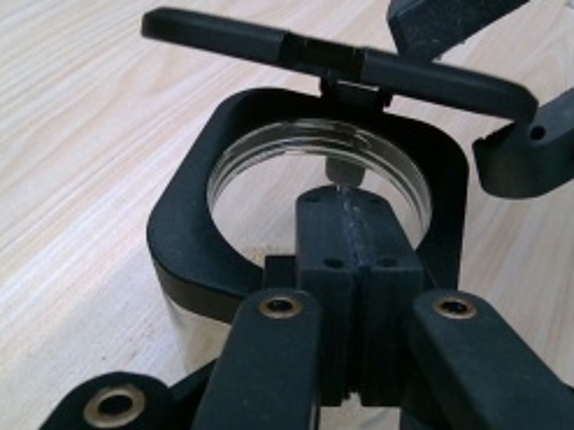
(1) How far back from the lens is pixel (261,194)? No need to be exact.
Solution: 24 centimetres
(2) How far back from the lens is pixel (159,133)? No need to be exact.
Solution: 26 centimetres
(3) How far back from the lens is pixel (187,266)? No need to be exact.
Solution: 10 centimetres
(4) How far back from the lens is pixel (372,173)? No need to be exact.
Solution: 15 centimetres
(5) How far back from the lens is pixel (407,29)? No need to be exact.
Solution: 14 centimetres
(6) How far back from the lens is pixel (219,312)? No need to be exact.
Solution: 10 centimetres
